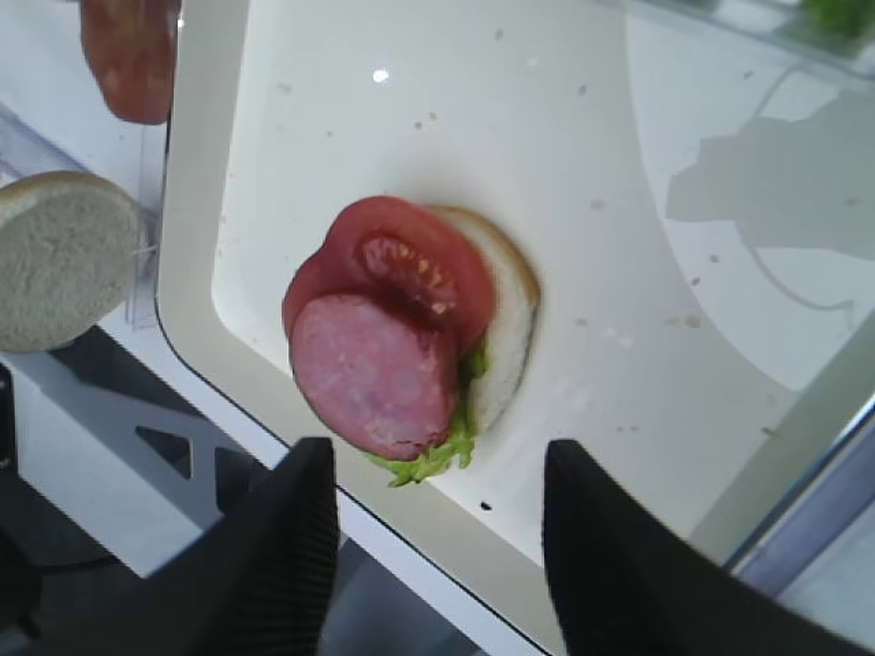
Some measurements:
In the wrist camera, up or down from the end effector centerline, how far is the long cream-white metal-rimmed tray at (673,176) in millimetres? Up 39 mm.
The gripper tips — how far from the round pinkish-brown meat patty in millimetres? 106 mm.
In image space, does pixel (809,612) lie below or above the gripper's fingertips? Below.
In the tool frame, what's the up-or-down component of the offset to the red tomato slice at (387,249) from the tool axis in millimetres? Up 13 mm.
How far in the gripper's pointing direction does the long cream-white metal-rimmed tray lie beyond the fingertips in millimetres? 91 mm.
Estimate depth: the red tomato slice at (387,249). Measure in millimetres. 215 mm.
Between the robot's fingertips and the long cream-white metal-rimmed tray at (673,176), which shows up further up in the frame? The long cream-white metal-rimmed tray at (673,176).
